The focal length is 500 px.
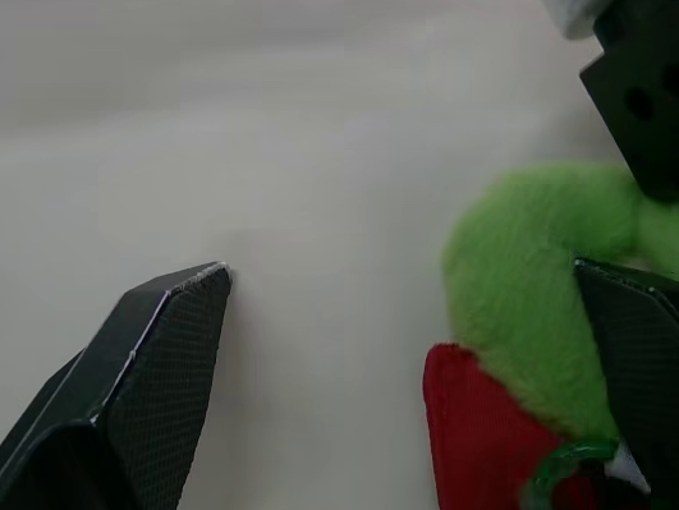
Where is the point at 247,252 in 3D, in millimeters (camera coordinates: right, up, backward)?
(-20, 1, -107)

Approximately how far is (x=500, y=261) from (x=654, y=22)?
48 mm

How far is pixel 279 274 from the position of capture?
0.106m

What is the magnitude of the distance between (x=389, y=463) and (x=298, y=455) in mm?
18

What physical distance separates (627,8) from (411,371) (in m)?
0.078

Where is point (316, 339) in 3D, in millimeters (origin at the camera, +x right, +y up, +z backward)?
(-5, -17, -102)

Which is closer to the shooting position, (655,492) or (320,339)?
(655,492)

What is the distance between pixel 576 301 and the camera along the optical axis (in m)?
0.097

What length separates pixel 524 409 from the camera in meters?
0.088

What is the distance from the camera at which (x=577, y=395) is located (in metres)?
0.086

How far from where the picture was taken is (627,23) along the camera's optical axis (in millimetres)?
85

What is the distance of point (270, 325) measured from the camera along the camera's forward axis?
0.102 m

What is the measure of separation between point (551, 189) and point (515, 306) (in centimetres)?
2.5

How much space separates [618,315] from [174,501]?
7.6 centimetres

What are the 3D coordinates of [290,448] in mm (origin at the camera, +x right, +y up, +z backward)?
(-9, -36, -93)

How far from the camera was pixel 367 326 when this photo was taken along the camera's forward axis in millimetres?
104

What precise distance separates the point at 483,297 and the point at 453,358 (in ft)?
0.044

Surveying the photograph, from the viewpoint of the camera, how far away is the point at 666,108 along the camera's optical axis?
8.7 cm

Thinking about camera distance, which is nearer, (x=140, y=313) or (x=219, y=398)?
(x=140, y=313)

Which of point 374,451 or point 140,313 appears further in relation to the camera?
point 374,451

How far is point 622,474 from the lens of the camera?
8.0 centimetres
